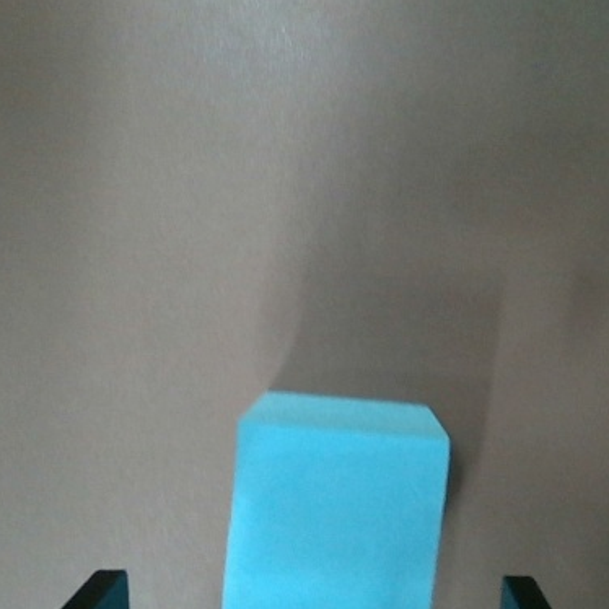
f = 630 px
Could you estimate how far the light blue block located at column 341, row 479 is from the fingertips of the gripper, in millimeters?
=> 34 mm
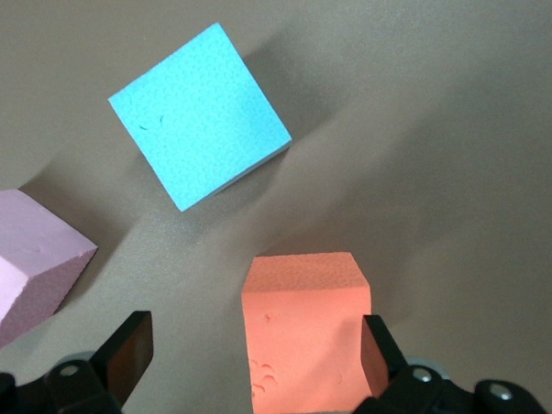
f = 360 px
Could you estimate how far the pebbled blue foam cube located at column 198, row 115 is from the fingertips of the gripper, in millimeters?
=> 101 mm
